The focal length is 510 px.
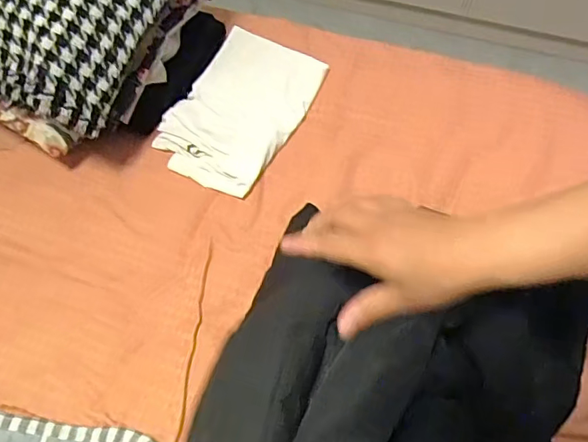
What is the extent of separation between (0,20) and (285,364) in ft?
1.766

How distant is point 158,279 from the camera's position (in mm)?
673

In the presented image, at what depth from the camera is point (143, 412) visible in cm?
58.1

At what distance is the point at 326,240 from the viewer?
393mm

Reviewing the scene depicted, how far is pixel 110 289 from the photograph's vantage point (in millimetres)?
668

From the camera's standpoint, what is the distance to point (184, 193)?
729 mm

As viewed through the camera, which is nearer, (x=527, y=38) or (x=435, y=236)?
(x=435, y=236)

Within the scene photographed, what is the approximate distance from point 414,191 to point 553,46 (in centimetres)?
113.2

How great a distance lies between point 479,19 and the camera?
5.015ft

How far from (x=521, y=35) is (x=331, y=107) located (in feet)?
3.425

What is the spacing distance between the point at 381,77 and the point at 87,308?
1.777ft

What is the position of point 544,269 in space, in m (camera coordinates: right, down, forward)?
(0.160, 0.031, 0.328)

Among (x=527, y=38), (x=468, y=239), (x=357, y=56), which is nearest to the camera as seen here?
(x=468, y=239)

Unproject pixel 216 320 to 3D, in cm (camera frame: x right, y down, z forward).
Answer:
(-9.7, 12.4, 64.0)

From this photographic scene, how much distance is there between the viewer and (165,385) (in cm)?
59.6

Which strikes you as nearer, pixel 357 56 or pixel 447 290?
pixel 447 290

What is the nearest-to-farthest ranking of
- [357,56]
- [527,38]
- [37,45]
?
[37,45], [357,56], [527,38]

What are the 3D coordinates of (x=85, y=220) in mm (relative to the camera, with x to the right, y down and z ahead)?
(-290, 0, 713)

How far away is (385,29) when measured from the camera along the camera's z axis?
170.3 centimetres

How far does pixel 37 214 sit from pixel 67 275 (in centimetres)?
11.0

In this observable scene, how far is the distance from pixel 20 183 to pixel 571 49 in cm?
153.3

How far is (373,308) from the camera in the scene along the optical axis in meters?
0.367

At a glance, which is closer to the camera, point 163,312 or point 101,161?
point 163,312
